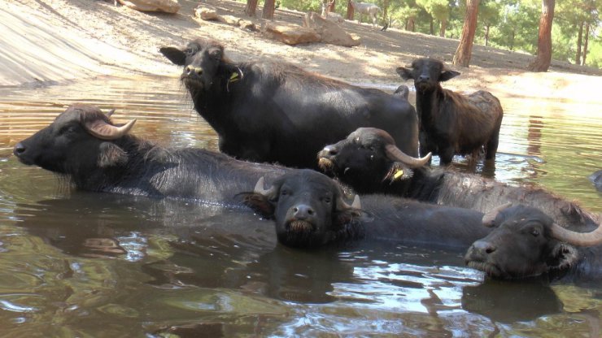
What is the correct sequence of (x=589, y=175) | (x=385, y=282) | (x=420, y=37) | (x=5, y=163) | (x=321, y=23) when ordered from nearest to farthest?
(x=385, y=282) < (x=5, y=163) < (x=589, y=175) < (x=321, y=23) < (x=420, y=37)

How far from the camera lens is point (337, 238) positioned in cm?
714

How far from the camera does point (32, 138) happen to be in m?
8.85

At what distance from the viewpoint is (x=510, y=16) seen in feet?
233

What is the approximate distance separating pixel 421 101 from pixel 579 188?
3.03m

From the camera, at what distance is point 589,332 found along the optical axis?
4.93m

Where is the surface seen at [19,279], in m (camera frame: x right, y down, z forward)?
(-1.97, 0.77, 5.26)

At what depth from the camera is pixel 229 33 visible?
36812 millimetres

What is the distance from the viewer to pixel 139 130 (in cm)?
1300

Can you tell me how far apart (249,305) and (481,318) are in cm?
159

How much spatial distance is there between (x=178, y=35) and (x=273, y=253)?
29.5m

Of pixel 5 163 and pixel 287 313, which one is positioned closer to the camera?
pixel 287 313

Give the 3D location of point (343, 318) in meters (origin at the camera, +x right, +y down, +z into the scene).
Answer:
(0.28, 0.98, 4.90)

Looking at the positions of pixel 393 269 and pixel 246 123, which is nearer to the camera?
pixel 393 269

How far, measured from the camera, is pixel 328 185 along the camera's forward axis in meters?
6.91

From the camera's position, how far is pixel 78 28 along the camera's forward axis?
102 ft

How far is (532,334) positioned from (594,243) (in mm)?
1541

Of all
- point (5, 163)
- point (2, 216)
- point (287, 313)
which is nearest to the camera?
point (287, 313)

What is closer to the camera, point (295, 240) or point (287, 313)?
point (287, 313)

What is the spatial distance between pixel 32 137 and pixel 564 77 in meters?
31.2

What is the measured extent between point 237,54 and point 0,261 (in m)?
29.2

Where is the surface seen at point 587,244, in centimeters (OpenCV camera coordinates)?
(230, 61, 605)

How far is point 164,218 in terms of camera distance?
7.74 metres
